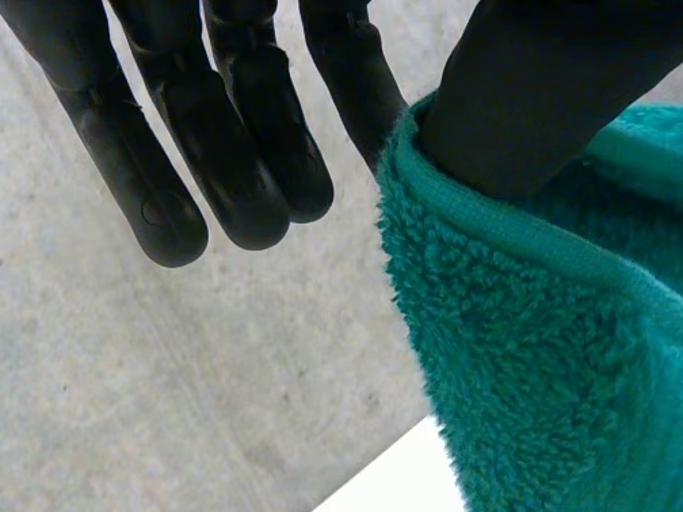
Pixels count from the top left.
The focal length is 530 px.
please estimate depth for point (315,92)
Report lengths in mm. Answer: It's about 860 millimetres away.
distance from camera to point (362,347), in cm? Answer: The depth is 81.8 centimetres.
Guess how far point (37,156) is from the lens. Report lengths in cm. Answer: That's 65.7 centimetres.
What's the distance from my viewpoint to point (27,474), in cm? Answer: 59.7 centimetres, roughly.
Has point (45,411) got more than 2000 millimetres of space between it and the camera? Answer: No
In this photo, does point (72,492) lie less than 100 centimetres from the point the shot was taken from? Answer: Yes
